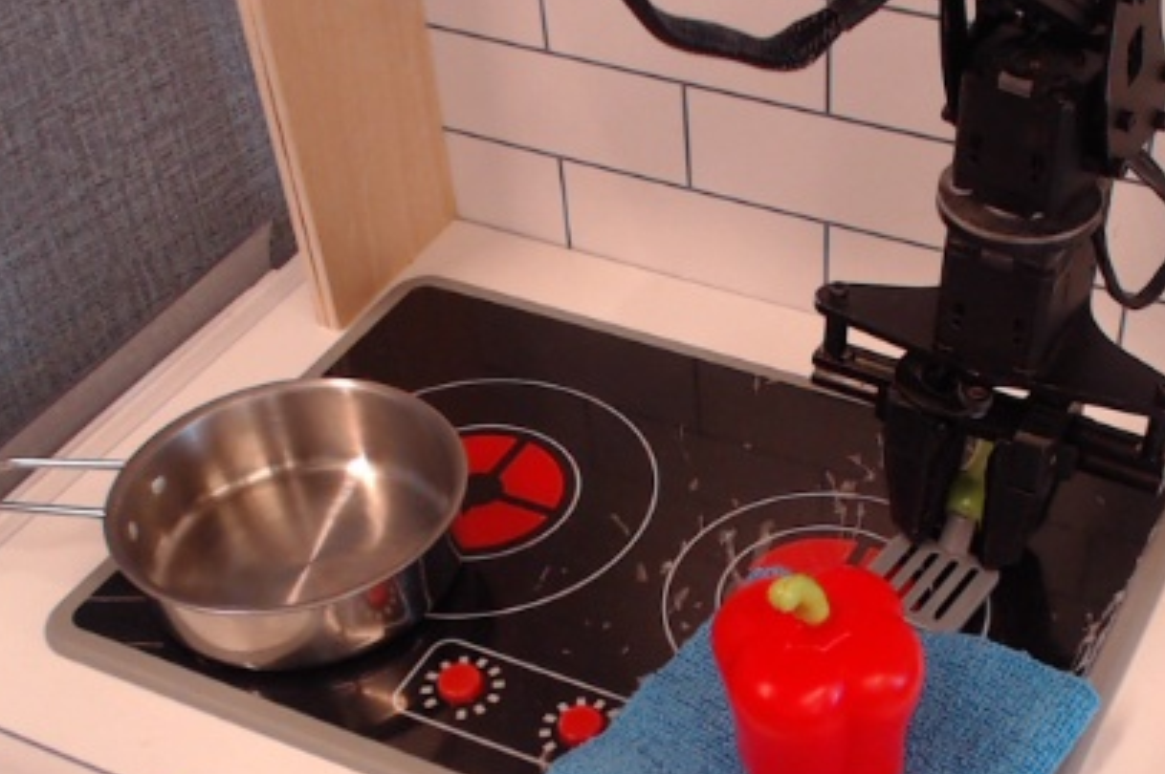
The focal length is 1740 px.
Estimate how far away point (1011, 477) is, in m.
0.462
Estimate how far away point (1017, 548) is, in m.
0.478
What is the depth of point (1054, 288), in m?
0.428
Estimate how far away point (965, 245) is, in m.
0.426
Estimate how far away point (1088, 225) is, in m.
0.415
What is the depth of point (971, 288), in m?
0.433
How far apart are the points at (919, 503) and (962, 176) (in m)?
0.100
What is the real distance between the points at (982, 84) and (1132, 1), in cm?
4.0
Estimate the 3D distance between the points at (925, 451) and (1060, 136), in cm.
10.2
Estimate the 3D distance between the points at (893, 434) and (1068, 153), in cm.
9.8
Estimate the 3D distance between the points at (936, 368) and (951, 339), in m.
0.019
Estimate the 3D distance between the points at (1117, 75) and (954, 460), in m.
0.139
